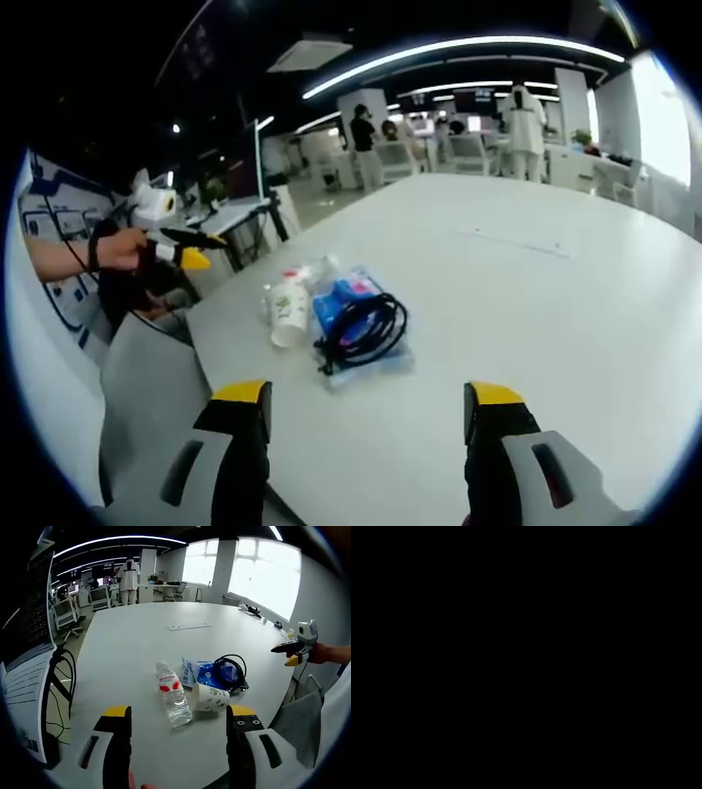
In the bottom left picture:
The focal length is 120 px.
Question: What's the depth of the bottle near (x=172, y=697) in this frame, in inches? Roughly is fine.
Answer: ~9 in.

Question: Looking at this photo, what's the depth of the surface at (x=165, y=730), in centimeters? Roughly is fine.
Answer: ~21 cm.

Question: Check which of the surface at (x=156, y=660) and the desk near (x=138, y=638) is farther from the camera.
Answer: The desk near (x=138, y=638).

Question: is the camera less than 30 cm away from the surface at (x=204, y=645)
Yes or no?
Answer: No.

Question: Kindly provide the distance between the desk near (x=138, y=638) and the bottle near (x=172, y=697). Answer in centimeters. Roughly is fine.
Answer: ~34 cm.

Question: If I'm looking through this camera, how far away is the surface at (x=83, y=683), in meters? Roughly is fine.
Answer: ~0.26 m.

